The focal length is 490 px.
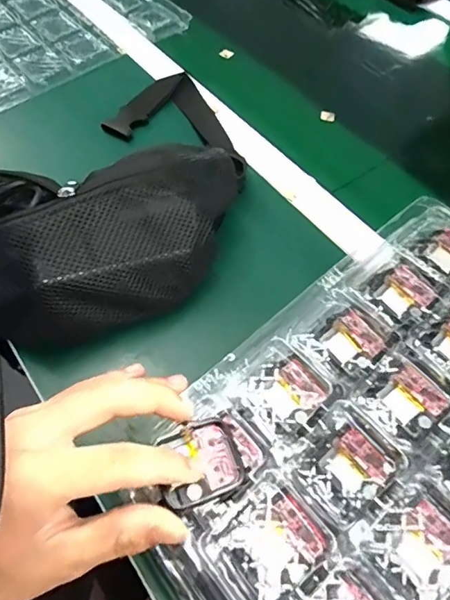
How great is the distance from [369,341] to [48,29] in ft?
1.938

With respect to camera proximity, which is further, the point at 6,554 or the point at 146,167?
the point at 146,167

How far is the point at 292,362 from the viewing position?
0.313m

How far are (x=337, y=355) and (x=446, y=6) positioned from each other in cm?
65.5

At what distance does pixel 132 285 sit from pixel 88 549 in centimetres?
19.5

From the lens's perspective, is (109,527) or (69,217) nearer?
(109,527)

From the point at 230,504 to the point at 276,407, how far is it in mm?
59

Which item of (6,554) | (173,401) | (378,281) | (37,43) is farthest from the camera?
(37,43)

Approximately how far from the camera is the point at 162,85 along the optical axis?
568 millimetres

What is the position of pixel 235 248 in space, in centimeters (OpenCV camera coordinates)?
(1.0, -5.2, 48.2)

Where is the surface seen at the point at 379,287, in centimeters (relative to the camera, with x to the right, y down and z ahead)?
(10.6, -1.0, 34.6)

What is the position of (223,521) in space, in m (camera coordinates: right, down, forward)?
(-0.002, 0.111, 0.262)

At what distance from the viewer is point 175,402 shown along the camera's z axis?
0.863 ft

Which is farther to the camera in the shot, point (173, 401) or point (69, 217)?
point (69, 217)

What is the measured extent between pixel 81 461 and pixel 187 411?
2.43 inches

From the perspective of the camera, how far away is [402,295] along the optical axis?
13.48 inches

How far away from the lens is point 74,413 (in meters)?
0.244

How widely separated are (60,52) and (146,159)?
33.0 cm

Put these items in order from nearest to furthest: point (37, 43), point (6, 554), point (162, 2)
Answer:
point (6, 554)
point (37, 43)
point (162, 2)

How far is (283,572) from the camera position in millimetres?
252

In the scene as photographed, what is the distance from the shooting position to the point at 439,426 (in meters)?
0.290

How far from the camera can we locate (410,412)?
0.306 metres

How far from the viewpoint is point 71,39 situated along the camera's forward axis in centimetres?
60.1
